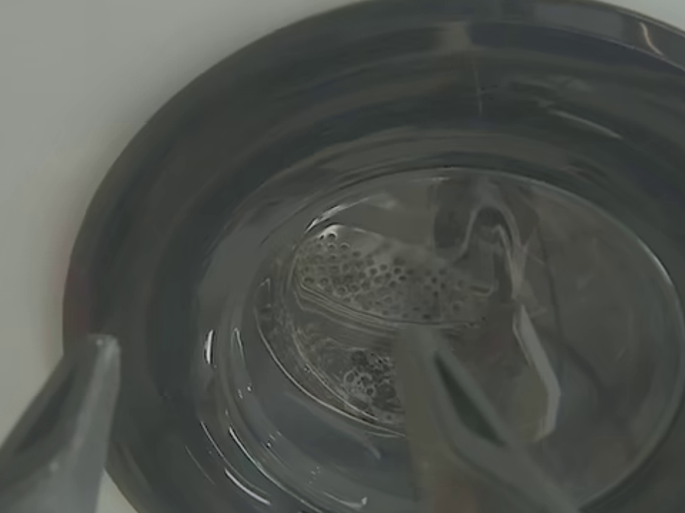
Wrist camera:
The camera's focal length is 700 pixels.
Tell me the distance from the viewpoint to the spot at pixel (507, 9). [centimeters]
34.7 cm, roughly.
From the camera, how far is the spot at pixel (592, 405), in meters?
0.489 m from the camera.
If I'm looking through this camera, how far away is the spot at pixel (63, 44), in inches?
Depth: 15.4 in.
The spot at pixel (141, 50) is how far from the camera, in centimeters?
The spot at pixel (141, 50) sits about 38.9 cm away.
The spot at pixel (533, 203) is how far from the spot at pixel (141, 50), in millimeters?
My estimate is 244 mm.
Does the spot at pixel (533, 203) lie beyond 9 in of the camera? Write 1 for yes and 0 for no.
1
